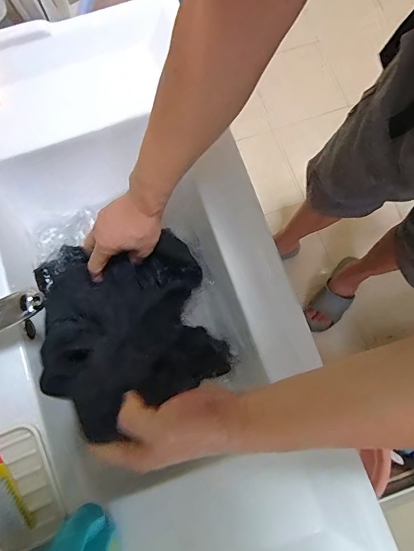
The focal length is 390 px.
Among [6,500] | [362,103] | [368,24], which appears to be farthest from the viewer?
[368,24]

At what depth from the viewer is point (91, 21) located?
1.860ft

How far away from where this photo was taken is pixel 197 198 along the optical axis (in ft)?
2.023

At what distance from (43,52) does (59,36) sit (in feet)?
0.107

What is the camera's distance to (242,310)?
597 mm

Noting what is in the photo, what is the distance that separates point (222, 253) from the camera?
0.621 meters

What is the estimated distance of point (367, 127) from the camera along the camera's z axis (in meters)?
0.702

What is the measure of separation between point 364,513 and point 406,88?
0.567 metres

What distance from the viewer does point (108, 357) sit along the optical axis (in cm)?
50.8

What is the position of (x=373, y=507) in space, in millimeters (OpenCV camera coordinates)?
(196, 277, 472)

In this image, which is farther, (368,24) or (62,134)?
(368,24)

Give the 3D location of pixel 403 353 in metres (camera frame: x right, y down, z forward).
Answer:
(0.152, 0.061, 0.312)

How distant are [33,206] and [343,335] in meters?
1.076

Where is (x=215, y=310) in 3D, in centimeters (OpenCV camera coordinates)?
(1.2, 5.3, 59.6)

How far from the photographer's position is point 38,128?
0.580 metres

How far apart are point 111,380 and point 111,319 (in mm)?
87

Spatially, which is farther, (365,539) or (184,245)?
(184,245)

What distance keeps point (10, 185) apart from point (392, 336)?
4.035 feet

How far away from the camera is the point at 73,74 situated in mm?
578

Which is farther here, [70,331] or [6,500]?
[70,331]

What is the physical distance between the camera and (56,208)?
23.97 inches

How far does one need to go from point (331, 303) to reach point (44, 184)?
1002mm

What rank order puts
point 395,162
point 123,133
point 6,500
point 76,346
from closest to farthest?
point 6,500 < point 76,346 < point 123,133 < point 395,162
